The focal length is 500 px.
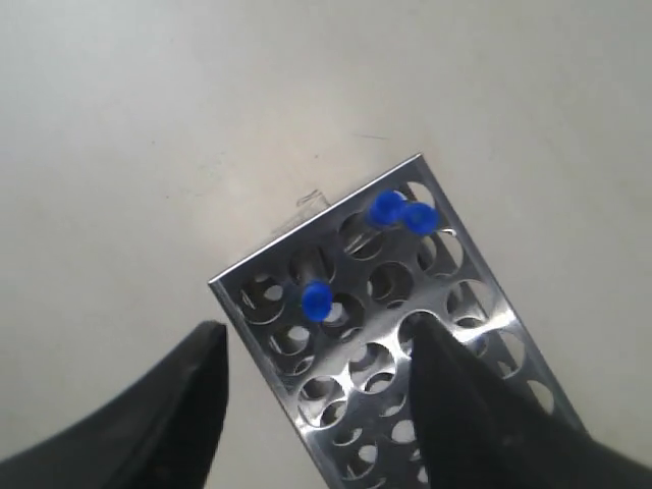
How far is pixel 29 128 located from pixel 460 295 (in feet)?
0.820

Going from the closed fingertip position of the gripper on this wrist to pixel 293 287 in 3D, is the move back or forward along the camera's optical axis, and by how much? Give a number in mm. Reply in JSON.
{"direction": "forward", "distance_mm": 95}

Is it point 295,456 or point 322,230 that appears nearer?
point 322,230

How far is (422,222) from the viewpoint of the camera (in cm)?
18.8

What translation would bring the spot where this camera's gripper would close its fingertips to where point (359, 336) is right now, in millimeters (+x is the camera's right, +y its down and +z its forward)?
(15, 17, 97)

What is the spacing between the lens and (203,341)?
0.334 feet

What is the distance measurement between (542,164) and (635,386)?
0.152 m

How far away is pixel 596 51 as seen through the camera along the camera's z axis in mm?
322

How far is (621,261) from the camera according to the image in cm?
32.0

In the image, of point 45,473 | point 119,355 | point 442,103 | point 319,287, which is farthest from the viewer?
point 442,103

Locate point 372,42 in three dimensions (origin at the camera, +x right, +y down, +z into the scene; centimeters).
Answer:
(2.9, -11.1, 30.8)

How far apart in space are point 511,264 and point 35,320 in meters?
0.280

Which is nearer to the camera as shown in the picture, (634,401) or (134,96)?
(134,96)

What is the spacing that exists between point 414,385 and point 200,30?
0.253 meters

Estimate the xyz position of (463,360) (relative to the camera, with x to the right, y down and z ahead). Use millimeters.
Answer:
(27, 26, 97)

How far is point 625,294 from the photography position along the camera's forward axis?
320 millimetres

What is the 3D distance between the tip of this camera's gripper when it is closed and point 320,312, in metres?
0.061

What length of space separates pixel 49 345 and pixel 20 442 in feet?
0.178

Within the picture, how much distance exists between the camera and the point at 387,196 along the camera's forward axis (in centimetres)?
18.8

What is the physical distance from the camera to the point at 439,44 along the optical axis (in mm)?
312

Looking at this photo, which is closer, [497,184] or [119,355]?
[119,355]

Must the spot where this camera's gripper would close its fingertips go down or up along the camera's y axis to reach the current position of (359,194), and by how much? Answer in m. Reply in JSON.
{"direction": "up", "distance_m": 0.045}

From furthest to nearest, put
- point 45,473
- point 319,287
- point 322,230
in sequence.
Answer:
point 322,230
point 319,287
point 45,473

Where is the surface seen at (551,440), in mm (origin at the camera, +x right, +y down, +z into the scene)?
(32, 31, 72)

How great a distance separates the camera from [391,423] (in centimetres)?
21.9

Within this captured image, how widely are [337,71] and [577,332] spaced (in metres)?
0.219

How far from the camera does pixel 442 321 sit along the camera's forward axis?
8.71 inches
